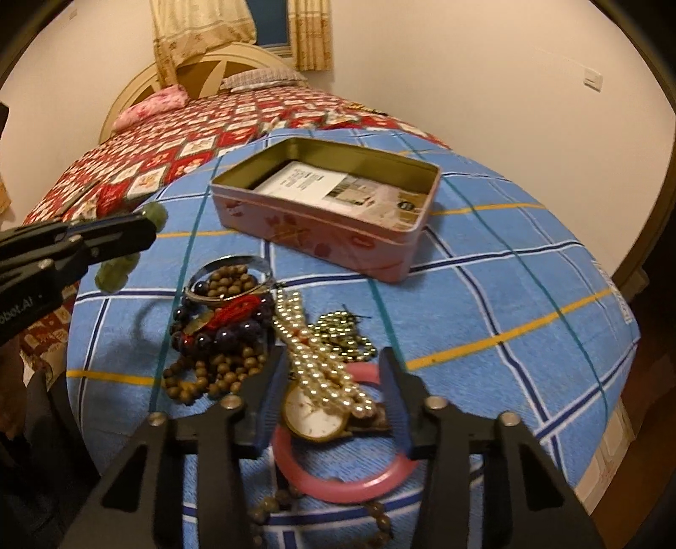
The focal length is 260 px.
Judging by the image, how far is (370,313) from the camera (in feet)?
0.57

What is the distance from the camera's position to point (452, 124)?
1.23 m

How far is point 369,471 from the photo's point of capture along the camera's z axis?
0.335 ft

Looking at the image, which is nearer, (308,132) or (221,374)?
(221,374)

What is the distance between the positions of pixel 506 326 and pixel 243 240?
0.764ft

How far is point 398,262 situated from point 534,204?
0.901ft

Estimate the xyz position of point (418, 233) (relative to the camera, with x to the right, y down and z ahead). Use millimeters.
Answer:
(62, -39, 171)

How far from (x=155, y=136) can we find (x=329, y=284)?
1.01m

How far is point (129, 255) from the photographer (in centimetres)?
11.1

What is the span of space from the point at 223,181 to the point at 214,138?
0.35 metres

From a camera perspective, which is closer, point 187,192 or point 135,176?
point 187,192

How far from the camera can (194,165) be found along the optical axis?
0.40 meters

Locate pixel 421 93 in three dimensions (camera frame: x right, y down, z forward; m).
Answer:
(0.640, -1.363, 1.351)

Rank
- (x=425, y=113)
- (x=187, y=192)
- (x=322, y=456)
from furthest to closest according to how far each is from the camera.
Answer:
(x=425, y=113), (x=187, y=192), (x=322, y=456)

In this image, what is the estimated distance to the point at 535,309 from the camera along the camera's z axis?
162 mm

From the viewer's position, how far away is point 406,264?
0.588ft

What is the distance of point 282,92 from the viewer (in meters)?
1.12

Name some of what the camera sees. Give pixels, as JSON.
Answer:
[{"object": "pearl strand", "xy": [321, 359]}]
